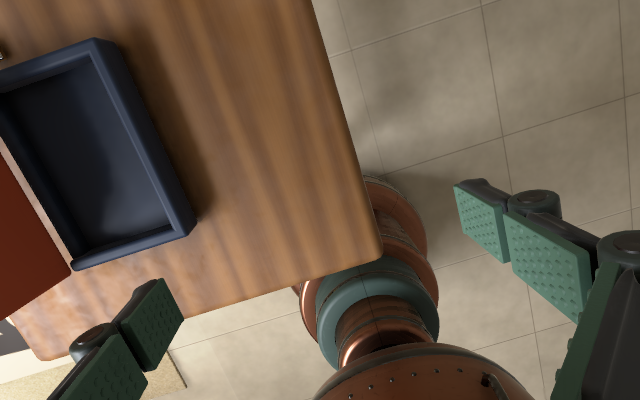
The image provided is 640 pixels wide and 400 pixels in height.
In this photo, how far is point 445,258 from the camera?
1463mm

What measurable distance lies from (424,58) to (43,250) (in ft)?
3.885

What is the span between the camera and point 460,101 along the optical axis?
4.208ft

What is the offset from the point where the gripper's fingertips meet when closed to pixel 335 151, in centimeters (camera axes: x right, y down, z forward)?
(2.5, -9.4, 34.0)

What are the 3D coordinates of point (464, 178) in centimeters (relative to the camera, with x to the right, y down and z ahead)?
(54.7, -8.1, 136.7)

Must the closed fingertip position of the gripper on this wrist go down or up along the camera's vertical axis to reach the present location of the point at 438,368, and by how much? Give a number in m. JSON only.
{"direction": "down", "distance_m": 0.198}

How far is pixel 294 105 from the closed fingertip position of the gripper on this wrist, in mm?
355

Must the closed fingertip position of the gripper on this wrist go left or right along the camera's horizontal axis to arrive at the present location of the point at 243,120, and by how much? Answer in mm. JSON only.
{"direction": "left", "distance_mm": 101}

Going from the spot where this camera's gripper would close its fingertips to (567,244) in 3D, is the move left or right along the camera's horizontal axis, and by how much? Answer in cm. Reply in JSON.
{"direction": "right", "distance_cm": 6.9}

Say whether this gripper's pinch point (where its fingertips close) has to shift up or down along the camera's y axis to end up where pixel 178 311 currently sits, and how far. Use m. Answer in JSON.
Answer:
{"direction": "down", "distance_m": 0.027}

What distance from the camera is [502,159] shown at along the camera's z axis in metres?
1.352

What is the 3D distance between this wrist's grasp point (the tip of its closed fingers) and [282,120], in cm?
35.4

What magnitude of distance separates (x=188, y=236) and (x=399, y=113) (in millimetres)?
959

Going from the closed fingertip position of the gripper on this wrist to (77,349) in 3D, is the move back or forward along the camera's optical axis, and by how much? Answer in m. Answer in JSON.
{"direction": "back", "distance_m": 0.042}

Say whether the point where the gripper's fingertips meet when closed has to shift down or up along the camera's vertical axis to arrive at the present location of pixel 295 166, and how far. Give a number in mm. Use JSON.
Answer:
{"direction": "up", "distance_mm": 73}

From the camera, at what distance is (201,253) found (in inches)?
21.46

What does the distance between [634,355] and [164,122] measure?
515 millimetres

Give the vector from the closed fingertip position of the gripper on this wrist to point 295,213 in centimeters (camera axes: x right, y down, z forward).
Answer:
(-3.3, -0.5, 36.5)

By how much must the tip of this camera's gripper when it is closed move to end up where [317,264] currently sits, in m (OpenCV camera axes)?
(-0.001, 0.074, 0.391)

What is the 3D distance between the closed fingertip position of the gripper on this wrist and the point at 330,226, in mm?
374
